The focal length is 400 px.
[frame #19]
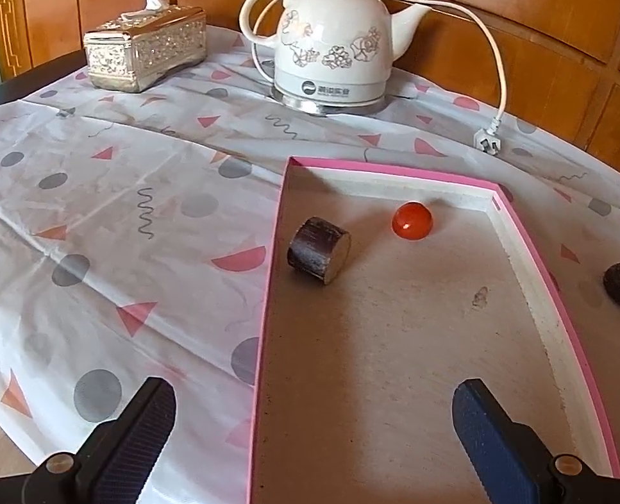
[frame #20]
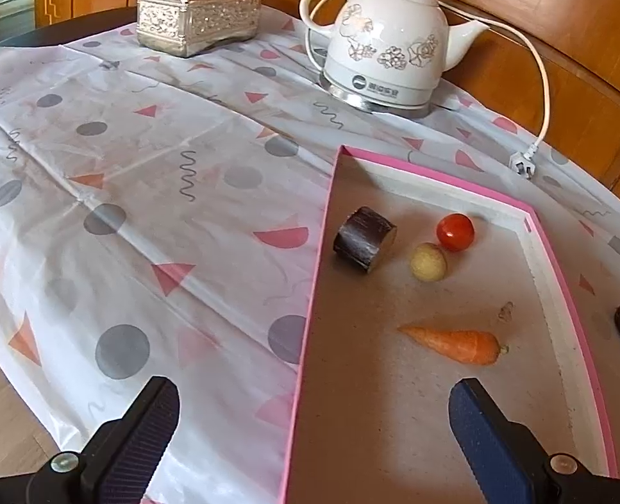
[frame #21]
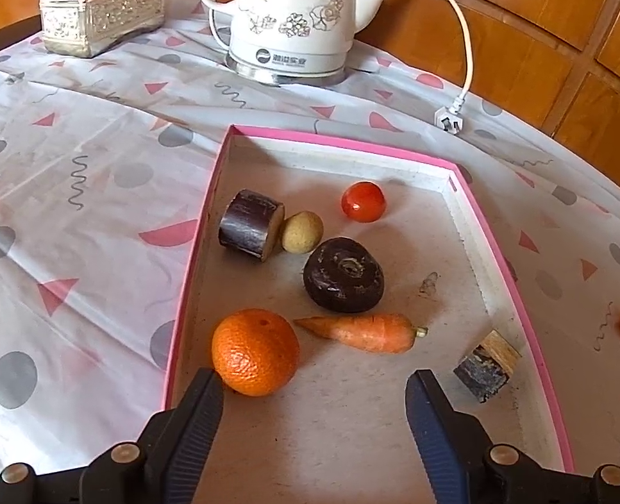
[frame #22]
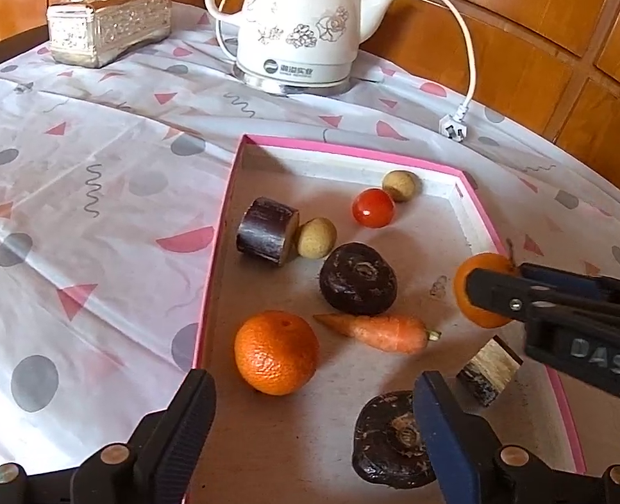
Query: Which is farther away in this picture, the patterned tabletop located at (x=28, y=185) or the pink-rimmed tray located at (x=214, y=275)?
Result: patterned tabletop
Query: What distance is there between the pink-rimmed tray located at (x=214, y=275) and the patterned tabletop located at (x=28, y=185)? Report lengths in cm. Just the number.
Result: 19.3
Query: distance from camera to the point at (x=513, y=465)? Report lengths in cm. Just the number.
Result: 6.5
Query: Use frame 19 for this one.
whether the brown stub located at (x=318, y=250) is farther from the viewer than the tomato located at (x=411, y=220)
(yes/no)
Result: no
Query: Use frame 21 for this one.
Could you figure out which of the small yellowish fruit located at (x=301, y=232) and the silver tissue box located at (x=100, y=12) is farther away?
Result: silver tissue box
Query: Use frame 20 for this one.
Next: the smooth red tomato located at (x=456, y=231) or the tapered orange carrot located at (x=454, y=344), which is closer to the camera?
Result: tapered orange carrot
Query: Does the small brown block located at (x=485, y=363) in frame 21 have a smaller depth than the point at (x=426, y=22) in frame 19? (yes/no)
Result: yes
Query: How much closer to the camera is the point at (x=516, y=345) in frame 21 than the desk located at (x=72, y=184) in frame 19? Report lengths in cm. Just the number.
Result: 11.2
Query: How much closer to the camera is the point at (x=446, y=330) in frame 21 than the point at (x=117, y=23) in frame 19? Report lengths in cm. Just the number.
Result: 21.8
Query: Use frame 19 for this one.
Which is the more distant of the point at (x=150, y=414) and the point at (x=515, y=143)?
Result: point at (x=515, y=143)
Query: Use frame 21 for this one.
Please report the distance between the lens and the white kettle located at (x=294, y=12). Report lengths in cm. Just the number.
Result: 35.7
